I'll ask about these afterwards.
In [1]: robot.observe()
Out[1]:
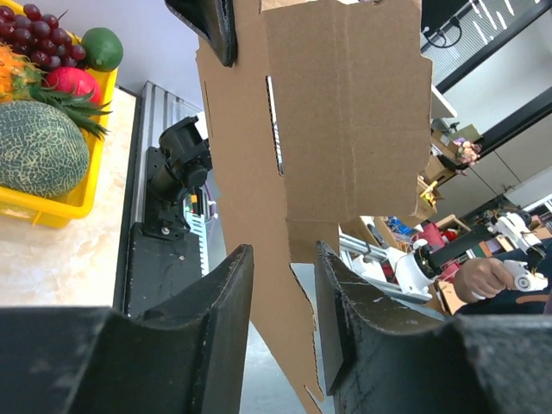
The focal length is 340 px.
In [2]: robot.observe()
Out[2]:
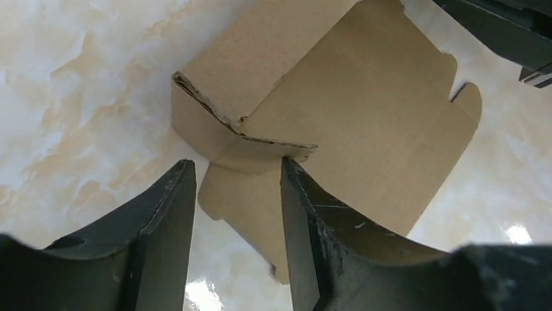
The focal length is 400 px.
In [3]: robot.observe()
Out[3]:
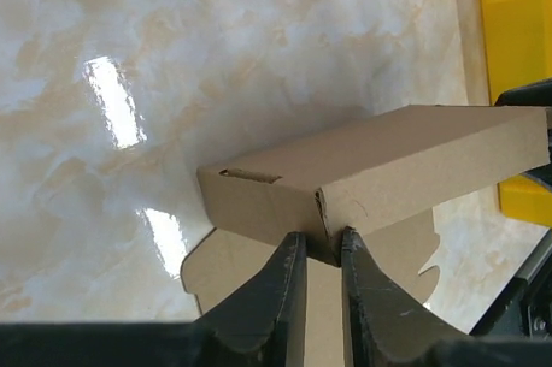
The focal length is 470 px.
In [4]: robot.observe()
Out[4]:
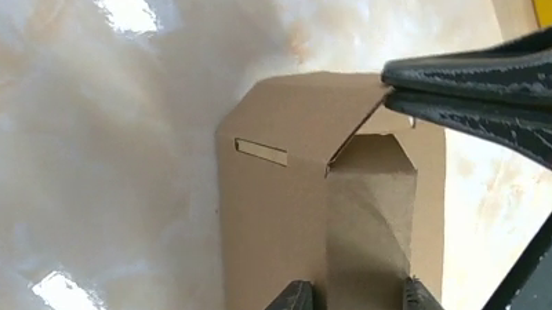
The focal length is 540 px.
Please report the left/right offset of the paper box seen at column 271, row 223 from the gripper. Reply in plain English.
To be in line with the paper box seen at column 271, row 223, the fingertips should slide 2.7 cm left.

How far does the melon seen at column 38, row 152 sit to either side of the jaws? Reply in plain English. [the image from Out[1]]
Centering the tool tip on the melon seen at column 38, row 152 calls for a sideways translation of 26.5 cm left.

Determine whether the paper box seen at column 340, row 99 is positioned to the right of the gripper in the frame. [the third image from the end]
yes

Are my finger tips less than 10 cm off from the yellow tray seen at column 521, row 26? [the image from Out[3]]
no

